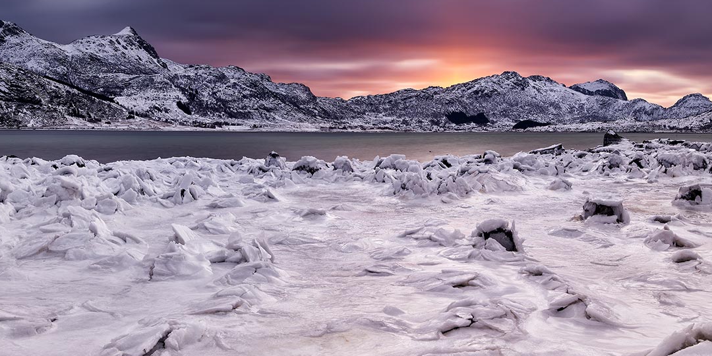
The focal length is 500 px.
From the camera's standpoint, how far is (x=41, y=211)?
8.88 metres

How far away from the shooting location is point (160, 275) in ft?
18.4

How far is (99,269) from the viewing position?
5.81 meters

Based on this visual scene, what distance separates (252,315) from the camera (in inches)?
177

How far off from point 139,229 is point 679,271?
26.4 feet

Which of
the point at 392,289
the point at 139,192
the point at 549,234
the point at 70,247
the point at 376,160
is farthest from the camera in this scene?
the point at 376,160

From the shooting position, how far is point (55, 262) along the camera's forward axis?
6.03 m

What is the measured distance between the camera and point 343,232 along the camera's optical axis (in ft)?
28.4

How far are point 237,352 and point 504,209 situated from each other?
8565 mm

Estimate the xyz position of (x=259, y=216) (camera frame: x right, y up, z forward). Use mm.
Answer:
(-2000, -800, 10120)

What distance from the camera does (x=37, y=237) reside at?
706cm

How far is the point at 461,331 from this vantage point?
4.01 metres

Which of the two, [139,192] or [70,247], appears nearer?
[70,247]

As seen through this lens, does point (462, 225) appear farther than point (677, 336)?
Yes

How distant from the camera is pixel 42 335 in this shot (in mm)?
3917

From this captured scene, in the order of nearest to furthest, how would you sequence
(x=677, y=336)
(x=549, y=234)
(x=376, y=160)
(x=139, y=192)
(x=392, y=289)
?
1. (x=677, y=336)
2. (x=392, y=289)
3. (x=549, y=234)
4. (x=139, y=192)
5. (x=376, y=160)

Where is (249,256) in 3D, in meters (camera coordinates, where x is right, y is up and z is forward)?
(-1.32, -0.98, 6.03)

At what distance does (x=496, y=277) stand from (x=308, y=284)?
2.13m

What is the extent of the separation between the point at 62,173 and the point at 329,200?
7551mm

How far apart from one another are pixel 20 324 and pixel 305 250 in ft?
12.8

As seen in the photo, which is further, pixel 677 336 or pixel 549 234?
pixel 549 234

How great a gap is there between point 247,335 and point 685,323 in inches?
145

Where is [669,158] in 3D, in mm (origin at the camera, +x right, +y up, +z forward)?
(11463, 677, 19127)
